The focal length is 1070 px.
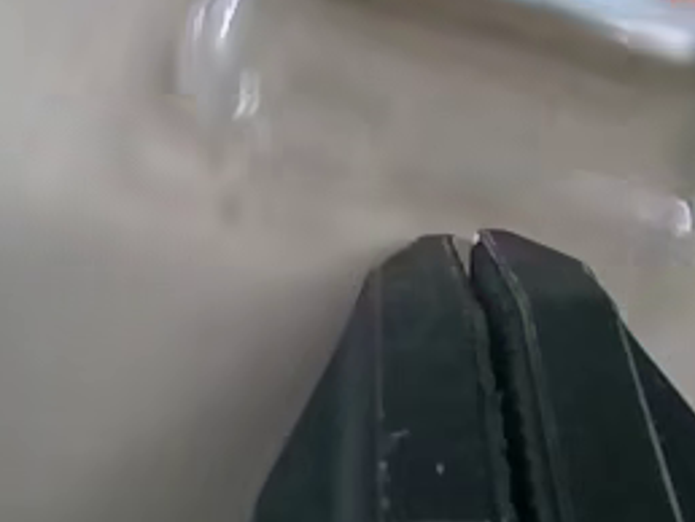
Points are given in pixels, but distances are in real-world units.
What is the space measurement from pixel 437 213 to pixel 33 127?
0.042 m

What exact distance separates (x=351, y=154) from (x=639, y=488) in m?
0.054

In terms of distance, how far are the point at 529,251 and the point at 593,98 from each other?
3.3 cm

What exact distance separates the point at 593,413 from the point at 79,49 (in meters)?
0.070

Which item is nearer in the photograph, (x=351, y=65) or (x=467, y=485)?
(x=467, y=485)

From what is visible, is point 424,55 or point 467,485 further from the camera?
point 424,55

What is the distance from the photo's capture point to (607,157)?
0.363 feet

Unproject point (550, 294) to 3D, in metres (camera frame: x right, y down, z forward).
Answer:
(0.015, 0.002, 0.077)

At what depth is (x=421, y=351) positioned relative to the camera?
0.236 ft

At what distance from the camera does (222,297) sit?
99 millimetres

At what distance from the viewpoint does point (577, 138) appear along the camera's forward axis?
0.364ft

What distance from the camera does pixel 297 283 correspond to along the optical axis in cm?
10.0

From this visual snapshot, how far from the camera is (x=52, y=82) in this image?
0.111 m

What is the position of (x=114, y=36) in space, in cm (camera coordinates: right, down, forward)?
(-2.4, -2.4, 11.1)

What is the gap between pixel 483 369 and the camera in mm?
71

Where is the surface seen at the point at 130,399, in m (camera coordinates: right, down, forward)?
(-0.020, 0.013, 0.098)

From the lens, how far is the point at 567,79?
0.112 meters

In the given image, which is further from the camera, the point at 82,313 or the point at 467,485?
the point at 82,313

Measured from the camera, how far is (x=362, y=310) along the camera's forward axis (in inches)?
3.08

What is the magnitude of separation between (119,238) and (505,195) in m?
0.039
